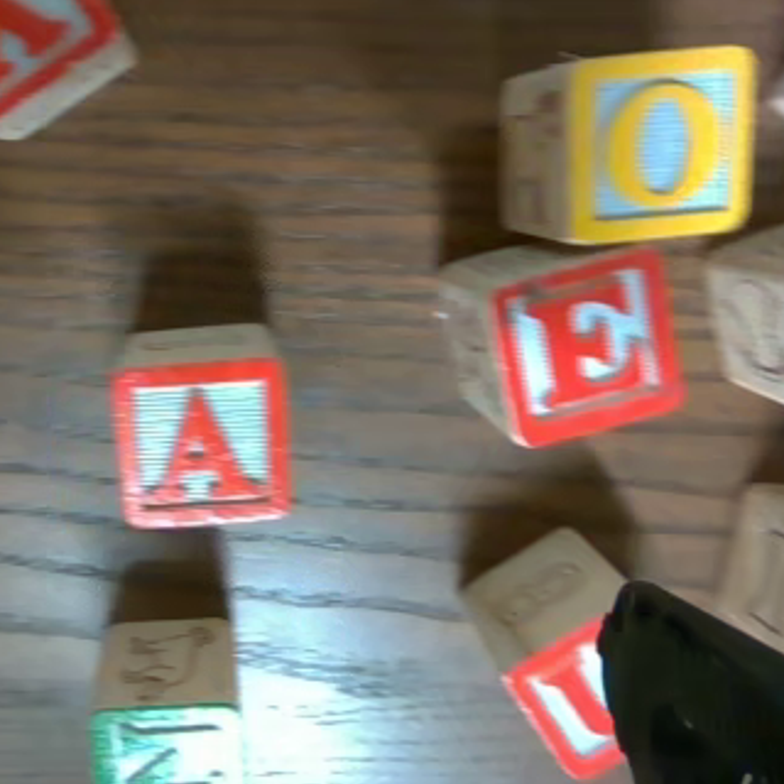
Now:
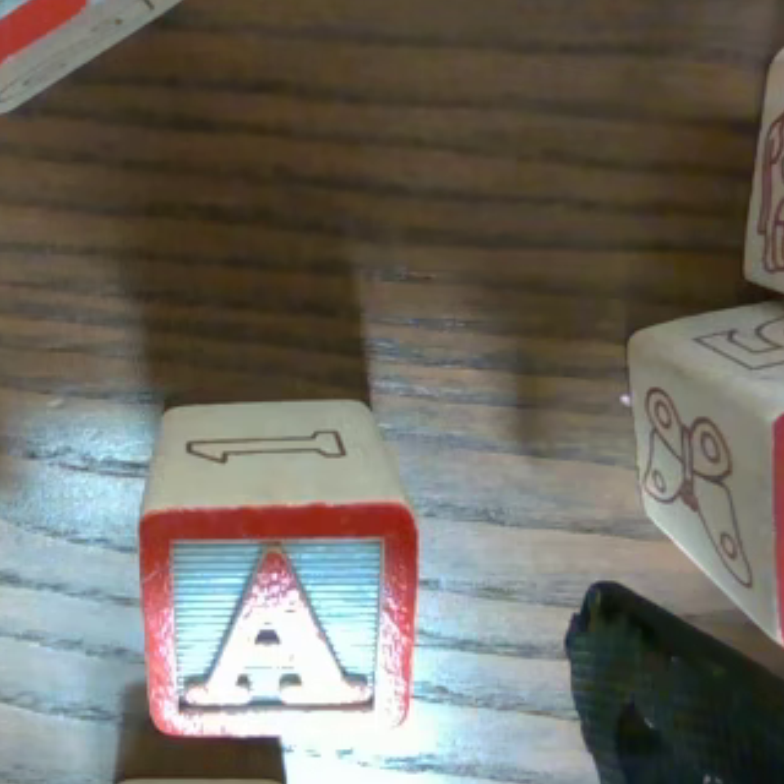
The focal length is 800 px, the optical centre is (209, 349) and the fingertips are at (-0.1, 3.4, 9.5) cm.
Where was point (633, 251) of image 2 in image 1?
[432, 213]
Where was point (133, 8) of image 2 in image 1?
[98, 71]
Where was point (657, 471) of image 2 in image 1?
[459, 360]
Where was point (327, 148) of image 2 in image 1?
[228, 155]
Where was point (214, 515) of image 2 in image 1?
[156, 371]
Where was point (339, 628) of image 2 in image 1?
[241, 446]
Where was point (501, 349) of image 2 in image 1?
[354, 283]
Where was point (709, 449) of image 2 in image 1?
[475, 330]
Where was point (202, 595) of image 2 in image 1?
[154, 428]
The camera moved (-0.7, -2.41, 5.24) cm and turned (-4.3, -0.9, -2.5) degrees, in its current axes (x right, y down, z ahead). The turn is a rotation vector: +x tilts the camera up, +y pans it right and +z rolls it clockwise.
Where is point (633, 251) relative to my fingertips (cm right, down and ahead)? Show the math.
In image 1: (432, 213)
Lens distortion: small
Without the rotation = (432, 213) rotated by (4.3, 0.9, 2.5) degrees = (456, 160)
Disparity in x = 456 − 633 = -177 px
Pixels from centre = 456 − 209 = 247 px
Depth = (focal length × move right − pixels from centre × move ahead) ÷ disparity = (800 × (-0.7) − 247 × 5.24) ÷ (-177) = (-560 − 1294.28) ÷ (-177) = -1854.28 ÷ (-177) = 10.5 cm
Right of the camera = (x − centre x) × depth ÷ focal length = (633 − 209) × 10.5 ÷ 800 = 5.6 cm
Down from the camera = (y − centre y) × depth ÷ focal length = (251 − 349) × 10.5 ÷ 800 = -1.3 cm
From the fingertips = (right, down, depth) − fingertips = (5.6, -1.3, 10.5) − (-0.1, 3.4, 9.5) = (5.7, -4.7, 1.0) cm
Between the fingers? no
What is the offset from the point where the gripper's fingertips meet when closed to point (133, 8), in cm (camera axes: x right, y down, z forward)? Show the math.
In image 1: (98, 71)
Lens distortion: small, but the shift is too small to rely on once the turn is undone
Depth ≈ 8.3 cm
Right of the camera = (x − centre x) × depth ÷ focal length = (133 − 209) × 8.3 ÷ 800 = -0.8 cm
Down from the camera = (y − centre y) × depth ÷ focal length = (8 − 349) × 8.3 ÷ 800 = -3.5 cm
From the fingertips = (right, down, depth) − fingertips = (-0.8, -3.5, 8.3) − (-0.1, 3.4, 9.5) = (-0.7, -6.9, -1.2) cm
Between the fingers? no
